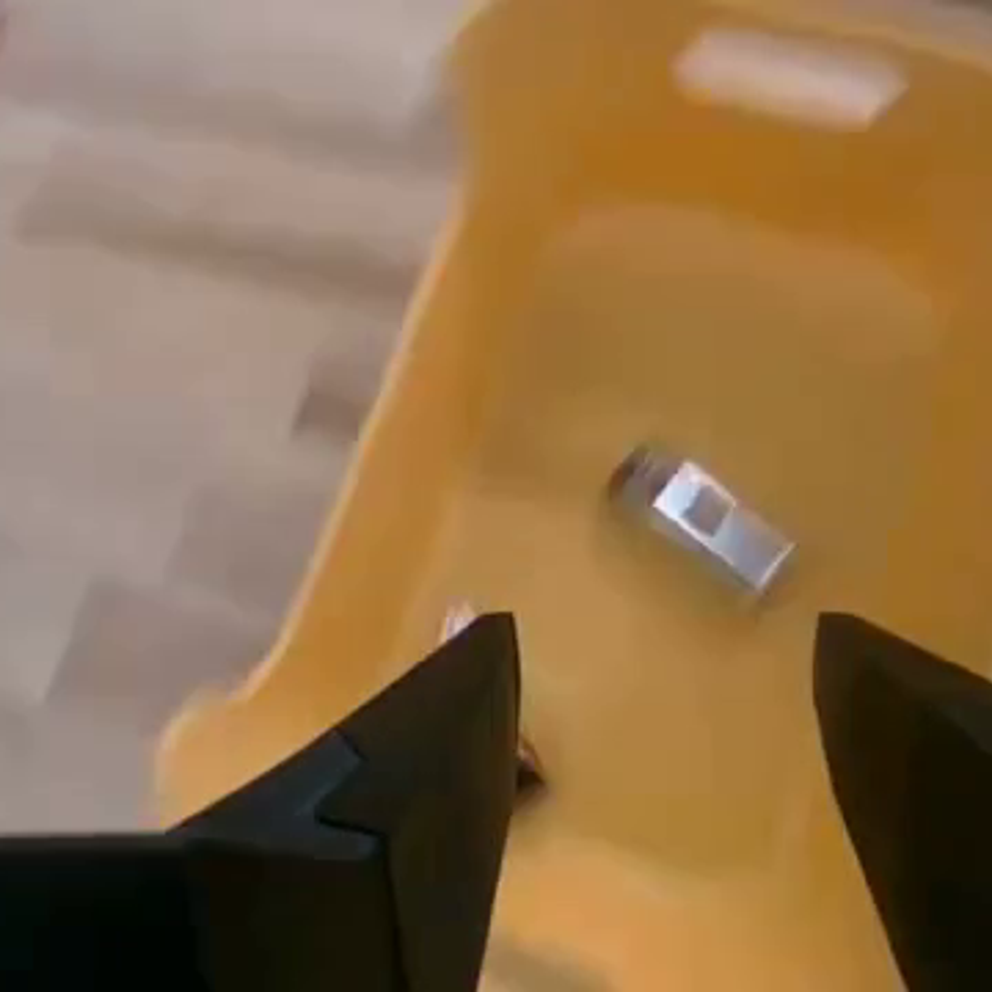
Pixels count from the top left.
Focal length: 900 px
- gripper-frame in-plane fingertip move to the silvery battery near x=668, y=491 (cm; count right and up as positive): (0.9, -2.9)
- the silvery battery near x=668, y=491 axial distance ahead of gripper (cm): 13.4
